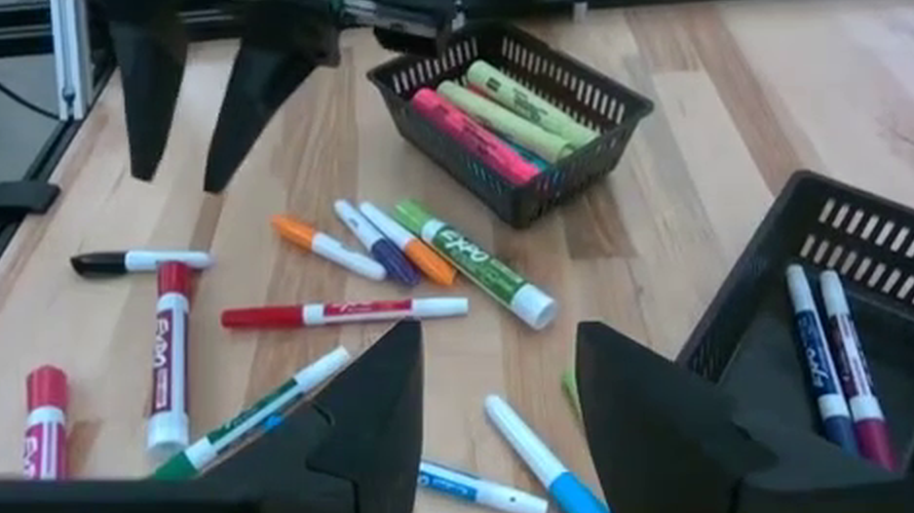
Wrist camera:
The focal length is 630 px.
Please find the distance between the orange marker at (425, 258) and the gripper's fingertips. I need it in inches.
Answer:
10.0
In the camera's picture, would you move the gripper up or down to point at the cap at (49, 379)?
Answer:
down
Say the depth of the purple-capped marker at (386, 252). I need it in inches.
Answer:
14.5
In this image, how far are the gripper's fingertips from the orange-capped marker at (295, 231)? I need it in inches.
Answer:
11.7
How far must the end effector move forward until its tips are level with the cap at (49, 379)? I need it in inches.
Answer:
7.1
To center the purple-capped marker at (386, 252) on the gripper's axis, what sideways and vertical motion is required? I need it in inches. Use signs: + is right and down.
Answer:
-1.7, 3.3
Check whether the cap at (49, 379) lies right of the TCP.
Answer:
nope
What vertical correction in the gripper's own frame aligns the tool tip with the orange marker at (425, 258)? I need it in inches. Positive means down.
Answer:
3.3
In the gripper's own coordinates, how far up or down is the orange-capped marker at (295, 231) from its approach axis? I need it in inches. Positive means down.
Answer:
3.1
